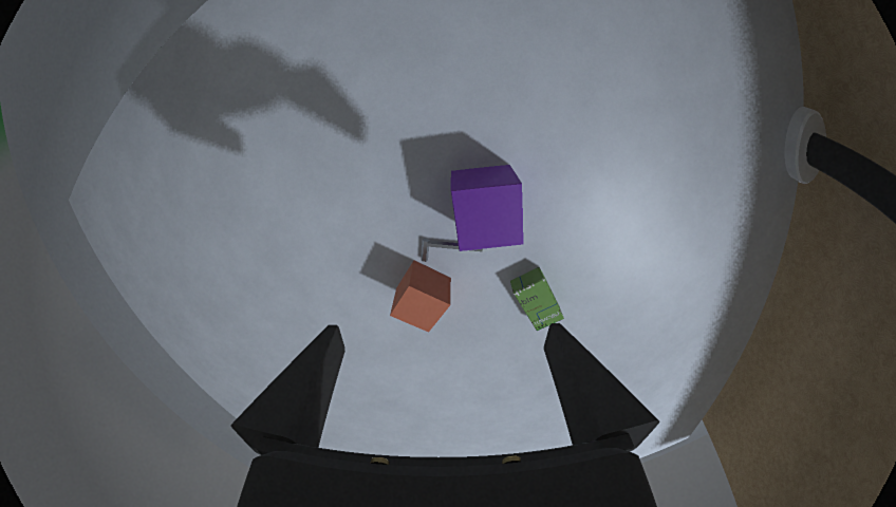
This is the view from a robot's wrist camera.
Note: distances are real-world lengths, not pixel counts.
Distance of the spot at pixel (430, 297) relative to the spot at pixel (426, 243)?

42 mm

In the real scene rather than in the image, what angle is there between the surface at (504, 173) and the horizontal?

90 degrees

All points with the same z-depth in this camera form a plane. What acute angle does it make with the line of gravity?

58 degrees

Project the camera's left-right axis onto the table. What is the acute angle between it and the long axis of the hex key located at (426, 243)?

6 degrees

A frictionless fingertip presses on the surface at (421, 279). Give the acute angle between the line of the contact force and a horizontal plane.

0 degrees

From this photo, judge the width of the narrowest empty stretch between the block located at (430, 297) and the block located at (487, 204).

47 mm

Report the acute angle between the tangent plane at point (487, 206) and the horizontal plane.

0 degrees

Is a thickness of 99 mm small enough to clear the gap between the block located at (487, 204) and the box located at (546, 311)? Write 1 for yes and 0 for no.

0

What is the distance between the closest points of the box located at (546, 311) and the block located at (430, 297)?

52 mm

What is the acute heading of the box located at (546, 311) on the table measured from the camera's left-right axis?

58 degrees

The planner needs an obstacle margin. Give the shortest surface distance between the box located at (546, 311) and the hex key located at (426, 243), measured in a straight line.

41 mm

